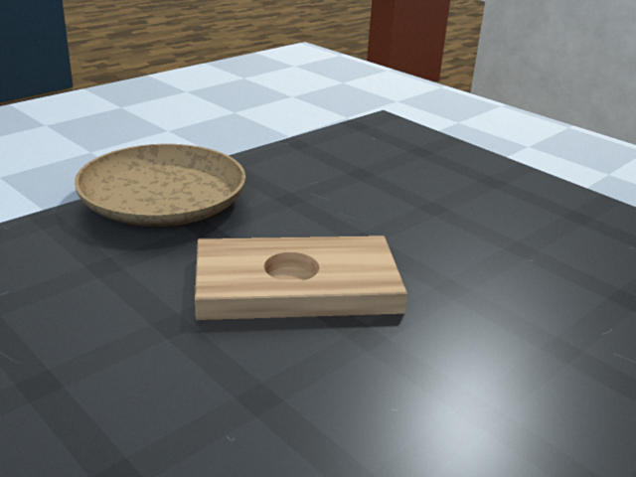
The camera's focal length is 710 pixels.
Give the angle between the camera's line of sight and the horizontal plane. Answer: roughly 30 degrees
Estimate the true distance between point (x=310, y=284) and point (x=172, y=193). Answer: roughly 10.0 cm
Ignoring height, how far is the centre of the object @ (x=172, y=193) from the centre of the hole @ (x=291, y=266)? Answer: roughly 8.9 cm
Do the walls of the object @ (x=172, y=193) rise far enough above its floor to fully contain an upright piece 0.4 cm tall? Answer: yep
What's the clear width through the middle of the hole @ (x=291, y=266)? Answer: roughly 2.0 cm
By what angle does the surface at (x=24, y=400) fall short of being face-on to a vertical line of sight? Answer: roughly 0 degrees
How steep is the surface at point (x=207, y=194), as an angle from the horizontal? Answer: roughly 0 degrees
